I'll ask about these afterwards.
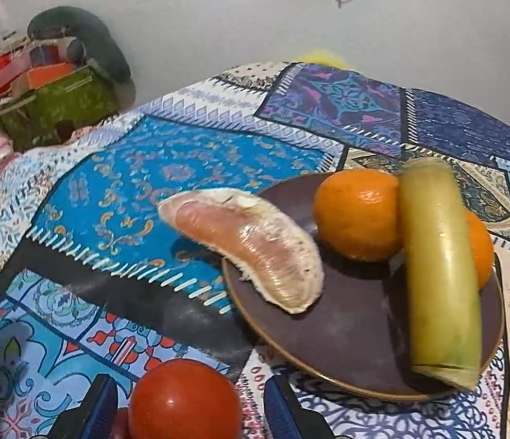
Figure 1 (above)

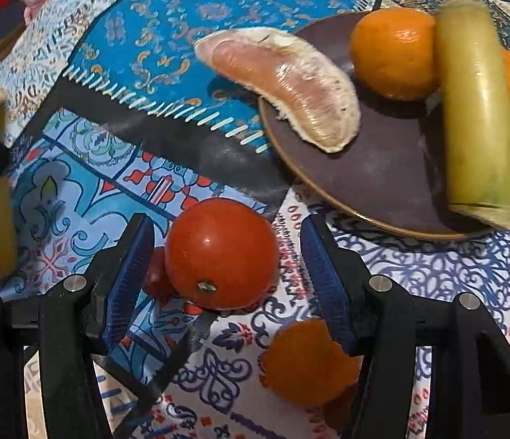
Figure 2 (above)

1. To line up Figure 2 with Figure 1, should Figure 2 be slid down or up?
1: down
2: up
1
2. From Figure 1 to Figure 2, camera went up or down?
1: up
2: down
2
